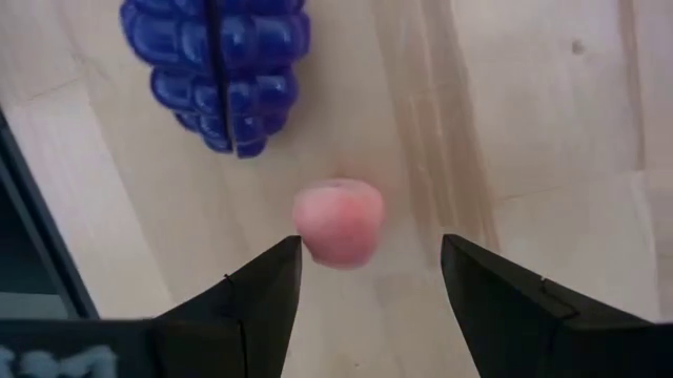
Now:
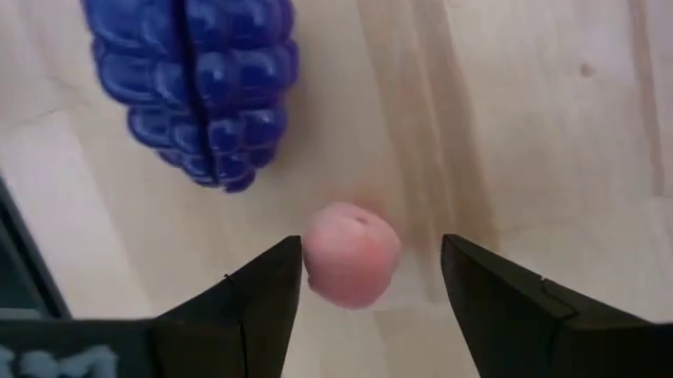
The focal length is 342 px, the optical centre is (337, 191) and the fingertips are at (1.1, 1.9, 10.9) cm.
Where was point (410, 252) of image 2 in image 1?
[408, 220]
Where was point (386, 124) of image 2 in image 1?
[389, 96]
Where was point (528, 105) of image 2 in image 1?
[523, 81]
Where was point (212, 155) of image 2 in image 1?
[229, 119]
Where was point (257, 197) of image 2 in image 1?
[266, 165]
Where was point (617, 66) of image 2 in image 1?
[605, 44]
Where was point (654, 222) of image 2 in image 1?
[636, 189]
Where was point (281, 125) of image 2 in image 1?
[292, 93]
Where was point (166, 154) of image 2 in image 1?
[184, 118]
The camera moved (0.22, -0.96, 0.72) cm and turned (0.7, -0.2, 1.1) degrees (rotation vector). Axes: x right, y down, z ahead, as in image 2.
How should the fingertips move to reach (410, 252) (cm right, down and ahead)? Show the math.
Same point in image 1: (408, 220)
Lens distortion: small
Corrected for the turn = (408, 220) rotated by (-0.7, 0.2, -1.1) degrees = (410, 223)
Disparity in y = 223 - 252 = -29 px
Pixels from centre = 223 - 191 = 32 px
Depth = (focal length * move down - pixels from centre * move ahead) / disparity = (342 * (-0.96) - 32 * 0.72) / (-29) = (-328.32 - 23.04) / (-29) = -351.36 / (-29) = 12.1 cm
Right of the camera = (x - centre x) * depth / focal length = (410 - 337) * 12.1 / 342 = 2.6 cm
Down from the camera = (y - centre y) * depth / focal length = (252 - 191) * 12.1 / 342 = 2.2 cm
Offset = (right, down, depth) - fingertips = (2.6, 2.2, 12.1) - (1.1, 1.9, 10.9) = (1.5, 0.3, 1.2) cm
Between the fingers? maybe
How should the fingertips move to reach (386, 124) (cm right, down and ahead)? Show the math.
Same point in image 1: (389, 96)
Lens distortion: small
Corrected for the turn = (389, 96) rotated by (-0.7, 0.2, -1.1) degrees = (388, 99)
Disparity in y = 99 - 124 = -25 px
Pixels from centre = 99 - 191 = -92 px
Depth = (focal length * move down - pixels from centre * move ahead) / disparity = (342 * (-0.96) - (-92) * 0.72) / (-25) = (-328.32 - (-66.24)) / (-25) = -262.08 / (-25) = 10.5 cm
Right of the camera = (x - centre x) * depth / focal length = (386 - 337) * 10.5 / 342 = 1.5 cm
Down from the camera = (y - centre y) * depth / focal length = (124 - 191) * 10.5 / 342 = -2.1 cm
Offset = (right, down, depth) - fingertips = (1.5, -2.1, 10.5) - (1.1, 1.9, 10.9) = (0.4, -4.0, -0.4) cm
Between the fingers? no
